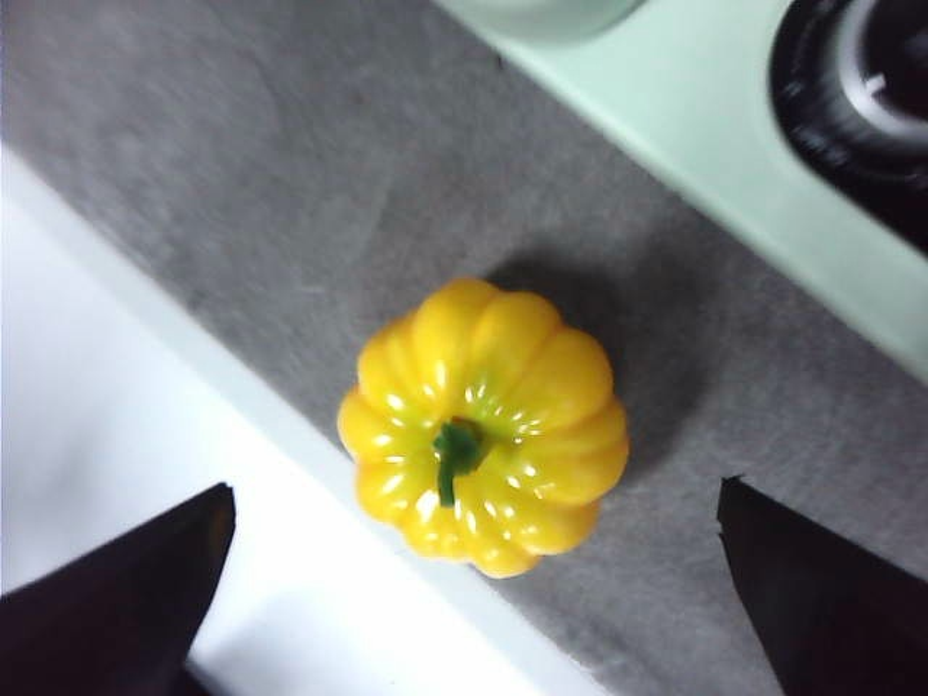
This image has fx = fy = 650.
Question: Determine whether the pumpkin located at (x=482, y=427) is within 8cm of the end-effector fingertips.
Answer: Yes

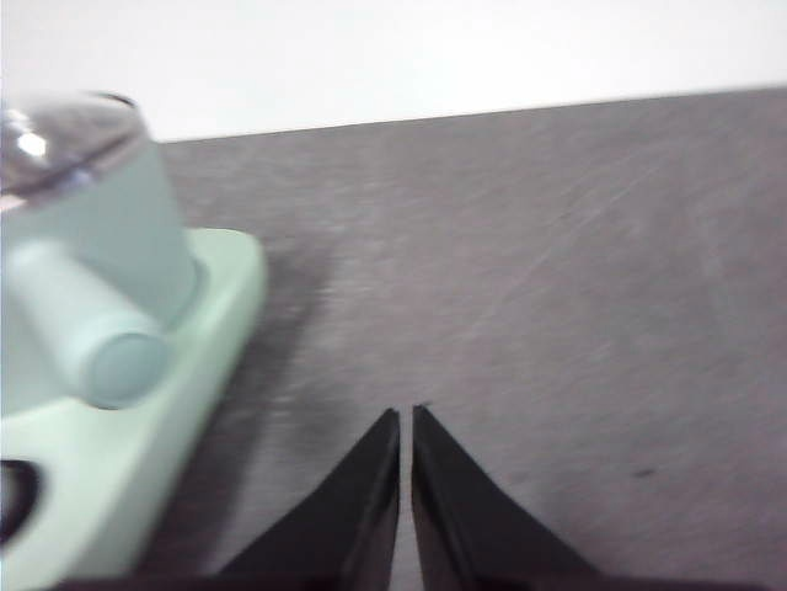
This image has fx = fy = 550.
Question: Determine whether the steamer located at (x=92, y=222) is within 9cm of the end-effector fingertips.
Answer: No

